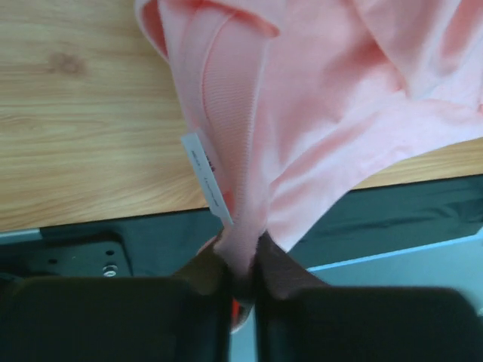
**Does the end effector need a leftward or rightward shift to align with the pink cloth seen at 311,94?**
Right.

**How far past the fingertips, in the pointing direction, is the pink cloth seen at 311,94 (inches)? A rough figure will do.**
~3 in.

